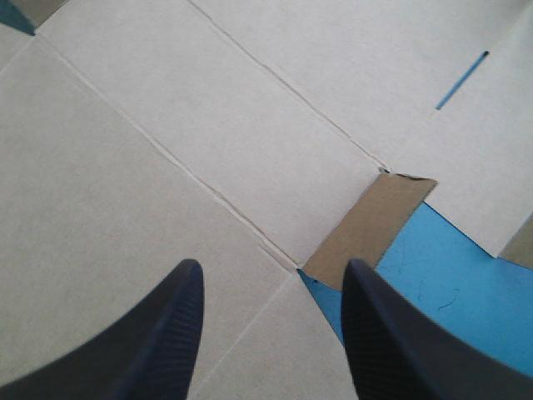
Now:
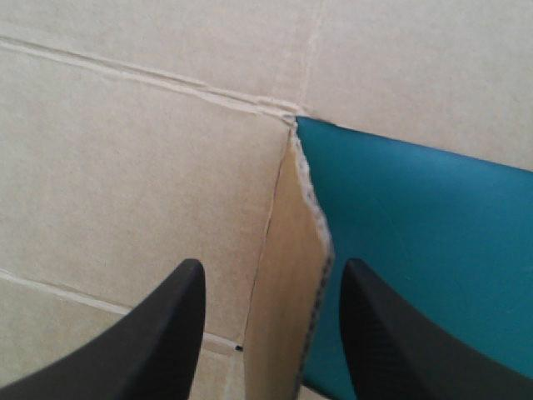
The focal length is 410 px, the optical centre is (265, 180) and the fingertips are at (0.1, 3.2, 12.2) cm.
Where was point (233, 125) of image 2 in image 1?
[355, 159]
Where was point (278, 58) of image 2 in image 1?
[389, 143]
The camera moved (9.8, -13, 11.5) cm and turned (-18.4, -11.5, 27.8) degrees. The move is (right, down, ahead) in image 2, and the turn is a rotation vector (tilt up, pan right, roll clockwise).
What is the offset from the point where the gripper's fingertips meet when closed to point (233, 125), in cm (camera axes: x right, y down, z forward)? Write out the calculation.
Same point in image 1: (355, 159)
Lens distortion: small
With the camera's turn undone = (355, 159) rotated by (18.4, 11.5, -27.8) degrees = (398, -51)
Shift in y = -51 - 125 = -176 px
Pixels from centre = -51 - 180 = -231 px
Depth = (focal length * move down - pixels from centre * move ahead) / shift = (410 * (-13) - (-231) * 11.5) / (-176) = (-5330 - (-2656.5)) / (-176) = -2673.5 / (-176) = 15.2 cm
Right of the camera = (x - centre x) * depth / focal length = (233 - 265) * 15.2 / 410 = -1.2 cm
Down from the camera = (y - centre y) * depth / focal length = (125 - 180) * 15.2 / 410 = -2.0 cm
From the fingertips = (right, down, depth) - fingertips = (-1.2, -2.0, 15.2) - (0.1, 3.2, 12.2) = (-1.3, -5.2, 3.0) cm
Is that point where the fingertips would close? no
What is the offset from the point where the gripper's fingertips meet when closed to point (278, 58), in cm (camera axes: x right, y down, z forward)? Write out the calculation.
Same point in image 1: (389, 143)
Lens distortion: small
With the camera's turn undone = (389, 143) rotated by (18.4, 11.5, -27.8) degrees = (429, -93)
Shift in x = 429 - 278 = 151 px
Pixels from centre = 429 - 265 = 164 px
Depth = (focal length * move right - pixels from centre * move ahead) / shift = (410 * 9.8 - 164 * 11.5) / 151 = (4018 - 1886) / 151 = 2132 / 151 = 14.1 cm
Right of the camera = (x - centre x) * depth / focal length = (278 - 265) * 14.1 / 410 = 0.4 cm
Down from the camera = (y - centre y) * depth / focal length = (58 - 180) * 14.1 / 410 = -4.2 cm
From the fingertips = (right, down, depth) - fingertips = (0.4, -4.2, 14.1) - (0.1, 3.2, 12.2) = (0.3, -7.4, 1.9) cm
Is that point where the fingertips would close? no
